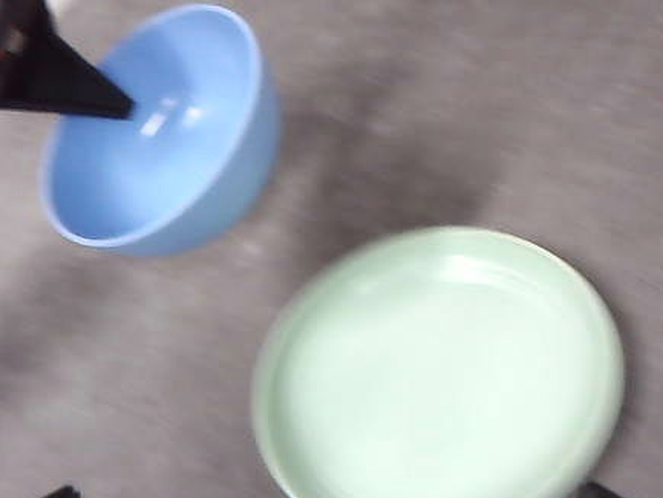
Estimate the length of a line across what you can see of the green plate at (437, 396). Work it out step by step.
Real size ≈ 20.3 cm
Edge pixels: (254, 389), (622, 389)
Apparent size = 622 − 254 = 368 px
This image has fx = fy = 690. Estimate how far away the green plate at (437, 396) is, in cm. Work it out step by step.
Distance from the camera = focal length × real size ÷ apparent size = 690 × 20.3 ÷ 368 = 38.1 cm
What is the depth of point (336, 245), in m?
0.485
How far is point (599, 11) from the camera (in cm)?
51.3
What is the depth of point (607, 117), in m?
0.461
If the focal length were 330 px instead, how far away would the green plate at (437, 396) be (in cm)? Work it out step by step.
Distance from the camera = focal length × real size ÷ apparent size = 330 × 20.3 ÷ 368 = 18.2 cm
